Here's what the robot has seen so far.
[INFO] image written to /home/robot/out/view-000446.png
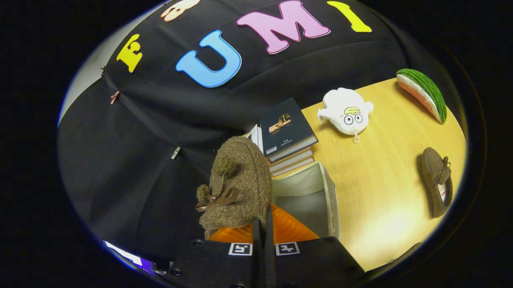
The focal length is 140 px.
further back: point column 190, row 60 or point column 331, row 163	point column 190, row 60
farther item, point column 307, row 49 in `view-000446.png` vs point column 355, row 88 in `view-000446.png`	point column 355, row 88 in `view-000446.png`
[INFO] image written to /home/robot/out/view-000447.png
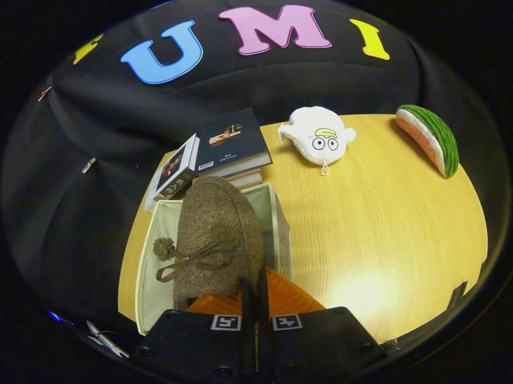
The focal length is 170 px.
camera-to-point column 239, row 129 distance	42.4 centimetres
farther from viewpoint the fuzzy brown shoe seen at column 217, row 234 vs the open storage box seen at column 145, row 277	the open storage box
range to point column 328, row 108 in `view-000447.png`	62.6 centimetres
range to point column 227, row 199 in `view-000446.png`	11.4 centimetres
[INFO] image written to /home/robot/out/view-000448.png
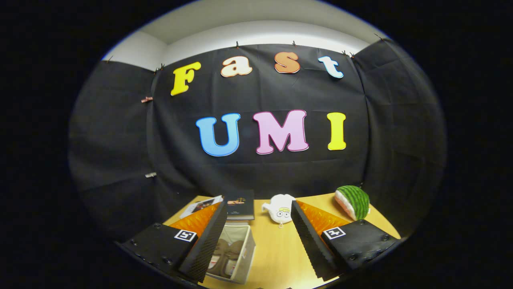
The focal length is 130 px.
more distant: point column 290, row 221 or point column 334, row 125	point column 334, row 125
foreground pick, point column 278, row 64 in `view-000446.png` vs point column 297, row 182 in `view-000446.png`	point column 297, row 182 in `view-000446.png`
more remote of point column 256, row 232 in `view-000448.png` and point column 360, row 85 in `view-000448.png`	point column 360, row 85 in `view-000448.png`
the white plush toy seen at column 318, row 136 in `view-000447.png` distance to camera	37.0 centimetres
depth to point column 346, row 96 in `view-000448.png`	79.4 centimetres
